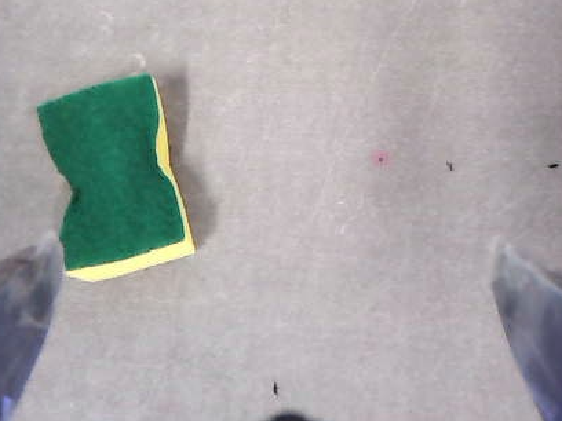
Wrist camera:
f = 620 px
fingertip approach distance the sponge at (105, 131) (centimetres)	20.1
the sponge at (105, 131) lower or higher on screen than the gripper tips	higher
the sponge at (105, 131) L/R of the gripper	left
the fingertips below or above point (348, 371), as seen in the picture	above
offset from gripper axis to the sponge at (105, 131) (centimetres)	9.4 left, 4.8 down
